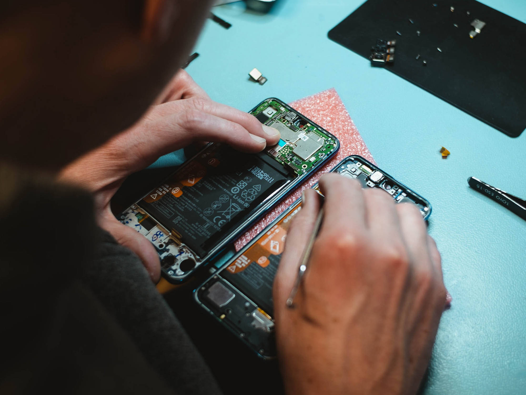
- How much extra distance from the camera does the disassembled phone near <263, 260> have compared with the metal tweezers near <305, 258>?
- approximately 0.070 m
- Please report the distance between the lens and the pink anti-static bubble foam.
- approximately 0.476 m
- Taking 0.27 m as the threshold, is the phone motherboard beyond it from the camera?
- yes
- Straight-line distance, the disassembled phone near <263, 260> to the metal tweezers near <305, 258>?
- approximately 0.074 m
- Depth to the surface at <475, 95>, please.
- approximately 0.491 m
